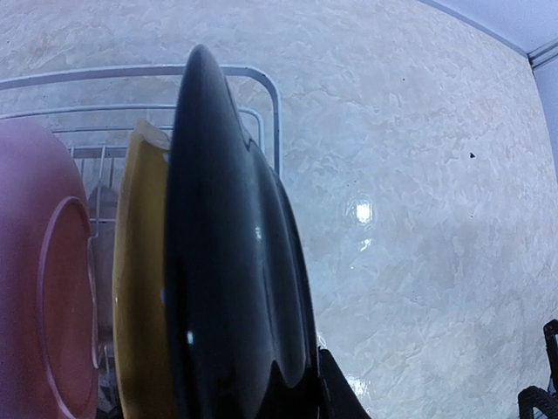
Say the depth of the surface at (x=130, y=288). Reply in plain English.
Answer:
The distance from the camera to the surface at (x=130, y=288) is 7.4 centimeters.
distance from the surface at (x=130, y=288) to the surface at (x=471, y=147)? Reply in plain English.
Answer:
Taking depth into account, the surface at (x=130, y=288) and the surface at (x=471, y=147) are 41.1 centimeters apart.
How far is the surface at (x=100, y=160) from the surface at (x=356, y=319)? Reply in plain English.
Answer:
The vector from the surface at (x=100, y=160) to the surface at (x=356, y=319) has a length of 28.0 centimeters.
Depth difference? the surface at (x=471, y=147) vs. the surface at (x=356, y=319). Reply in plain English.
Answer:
The range offset of the surface at (x=471, y=147) beyond the surface at (x=356, y=319) is 6.7 centimeters.
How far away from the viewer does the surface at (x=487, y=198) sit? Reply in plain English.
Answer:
The camera is separated from the surface at (x=487, y=198) by 34.3 centimeters.
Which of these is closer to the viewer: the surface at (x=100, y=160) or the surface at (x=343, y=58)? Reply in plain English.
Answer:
Weighing the surface at (x=100, y=160) against the surface at (x=343, y=58) for camera distance, the nearer is the surface at (x=100, y=160).
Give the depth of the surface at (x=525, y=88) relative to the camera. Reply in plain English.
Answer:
Along the camera's viewing axis, the surface at (x=525, y=88) is 41.5 centimeters out.
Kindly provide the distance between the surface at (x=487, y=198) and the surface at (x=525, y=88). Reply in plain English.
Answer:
The straight-line distance between the surface at (x=487, y=198) and the surface at (x=525, y=88) is 28.8 centimeters.
